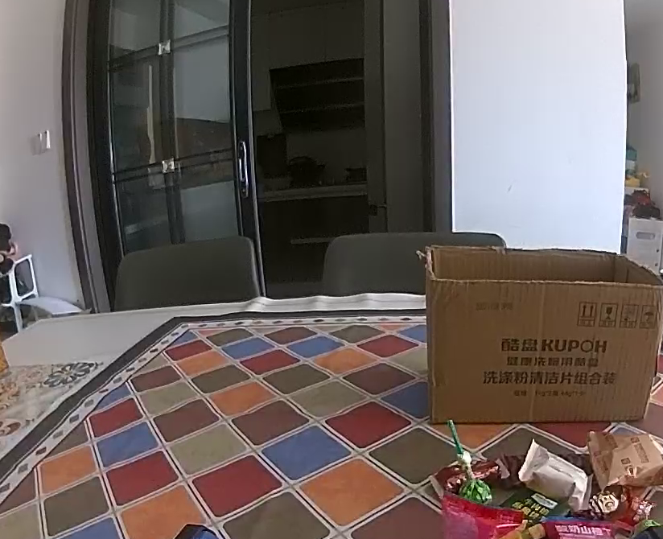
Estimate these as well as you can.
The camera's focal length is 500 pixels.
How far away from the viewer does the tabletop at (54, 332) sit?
98.5 centimetres
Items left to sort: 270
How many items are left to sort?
270 items
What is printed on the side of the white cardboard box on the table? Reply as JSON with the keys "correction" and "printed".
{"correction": "The cardboard box is brown, not white.", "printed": "The name KUPOH, Chinese text and handling symbols"}
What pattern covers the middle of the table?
Multicoloured diamond-shaped tiles
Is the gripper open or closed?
Can't tell; its jaws aren't clearly visible
